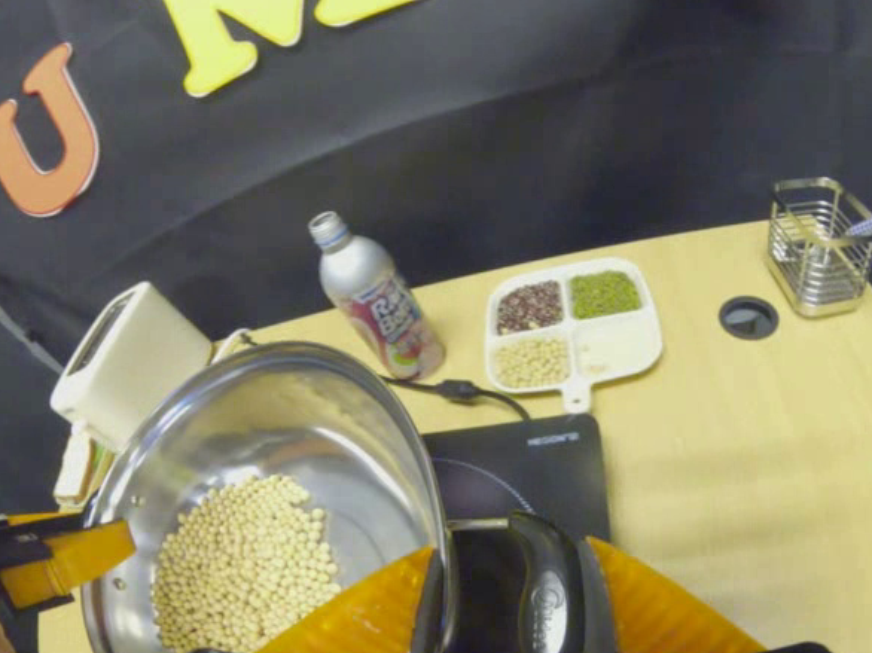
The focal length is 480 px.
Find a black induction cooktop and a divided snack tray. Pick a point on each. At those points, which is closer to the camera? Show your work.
Black induction cooktop: pixel (512, 467), depth ≈ 31.3 cm
Divided snack tray: pixel (610, 344), depth ≈ 40.3 cm
Comparison: 31.3 < 40.3
Closer: black induction cooktop
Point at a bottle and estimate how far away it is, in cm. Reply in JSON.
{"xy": [366, 289], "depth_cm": 37.9}
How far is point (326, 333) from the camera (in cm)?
57.9
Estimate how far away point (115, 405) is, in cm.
44.6
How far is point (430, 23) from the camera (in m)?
0.408
